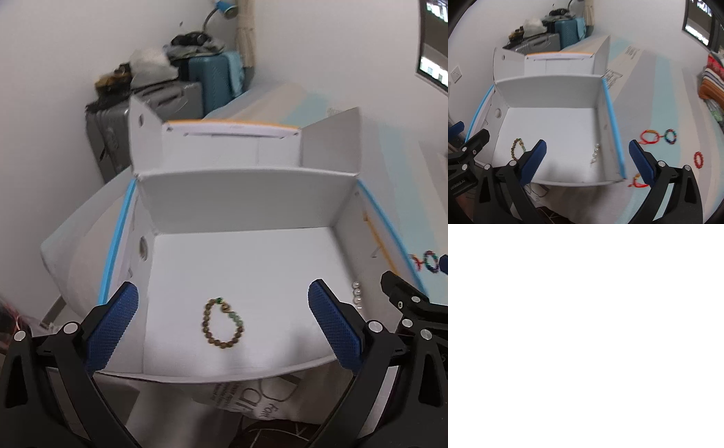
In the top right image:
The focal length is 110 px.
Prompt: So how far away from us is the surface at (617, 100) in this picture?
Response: 38.3 cm

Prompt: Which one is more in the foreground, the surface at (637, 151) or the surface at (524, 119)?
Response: The surface at (637, 151)

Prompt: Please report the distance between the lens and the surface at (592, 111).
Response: 33.6 cm

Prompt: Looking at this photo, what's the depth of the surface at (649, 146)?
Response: 26.6 cm

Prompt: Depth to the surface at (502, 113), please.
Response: 27.6 cm

